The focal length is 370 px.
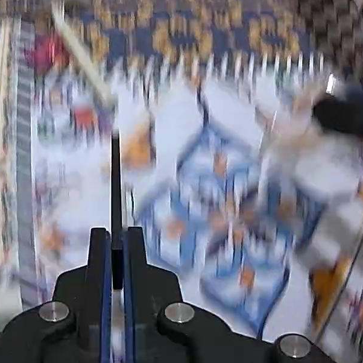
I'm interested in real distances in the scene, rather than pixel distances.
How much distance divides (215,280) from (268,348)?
104 millimetres

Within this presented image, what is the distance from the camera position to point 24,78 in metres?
0.204

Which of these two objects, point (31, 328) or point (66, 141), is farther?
point (66, 141)

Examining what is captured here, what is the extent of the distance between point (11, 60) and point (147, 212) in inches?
5.17

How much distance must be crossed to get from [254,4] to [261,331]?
0.237m

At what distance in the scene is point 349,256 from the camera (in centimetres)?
19.6

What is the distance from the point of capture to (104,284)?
9.1cm

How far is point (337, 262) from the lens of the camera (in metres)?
0.193

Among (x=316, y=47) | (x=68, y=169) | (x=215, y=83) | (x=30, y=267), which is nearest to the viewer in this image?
(x=30, y=267)

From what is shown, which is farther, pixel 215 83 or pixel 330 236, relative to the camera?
pixel 215 83

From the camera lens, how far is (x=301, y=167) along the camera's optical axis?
214mm

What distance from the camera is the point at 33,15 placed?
226 millimetres

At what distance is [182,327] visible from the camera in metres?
0.076

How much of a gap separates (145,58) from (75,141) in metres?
0.074

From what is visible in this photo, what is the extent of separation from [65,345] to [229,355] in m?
0.034

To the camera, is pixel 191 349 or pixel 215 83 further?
pixel 215 83

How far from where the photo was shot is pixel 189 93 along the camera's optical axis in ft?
0.725

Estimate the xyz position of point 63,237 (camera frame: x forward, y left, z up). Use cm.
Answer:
(17.2, 5.7, -2.8)

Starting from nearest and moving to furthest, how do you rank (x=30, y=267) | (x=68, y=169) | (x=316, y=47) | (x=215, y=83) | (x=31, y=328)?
1. (x=31, y=328)
2. (x=30, y=267)
3. (x=68, y=169)
4. (x=215, y=83)
5. (x=316, y=47)

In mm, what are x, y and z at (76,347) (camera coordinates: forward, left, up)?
(71, 21, -36)

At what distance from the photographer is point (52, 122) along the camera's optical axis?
0.196m

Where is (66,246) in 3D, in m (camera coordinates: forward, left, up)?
(0.171, 0.054, -0.032)

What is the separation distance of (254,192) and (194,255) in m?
0.050
